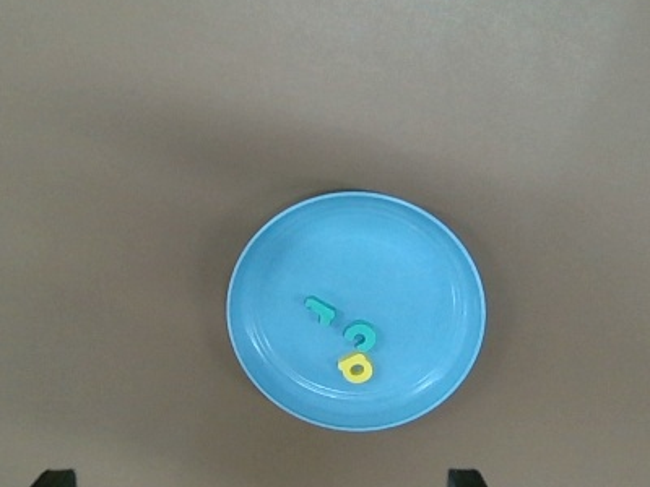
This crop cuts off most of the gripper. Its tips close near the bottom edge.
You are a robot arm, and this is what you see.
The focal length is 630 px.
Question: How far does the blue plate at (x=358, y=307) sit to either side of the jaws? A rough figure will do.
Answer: right 0.05 meters

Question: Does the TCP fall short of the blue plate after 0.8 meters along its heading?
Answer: no

